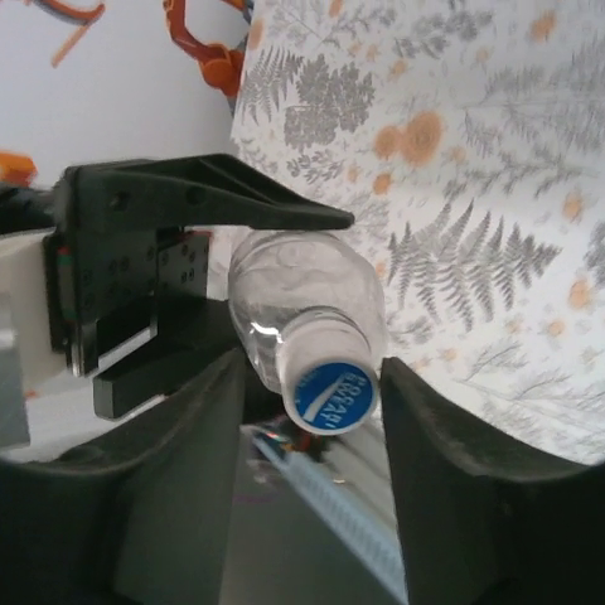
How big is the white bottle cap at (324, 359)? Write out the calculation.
Physical span ≈ 4.1 cm
Edges: (317, 310), (337, 434)
Span in the image = √((337 − 317)² + (434 − 310)²) = 126 px
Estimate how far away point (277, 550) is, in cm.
57.9
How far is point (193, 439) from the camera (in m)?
0.087
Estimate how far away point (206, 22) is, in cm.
70.9
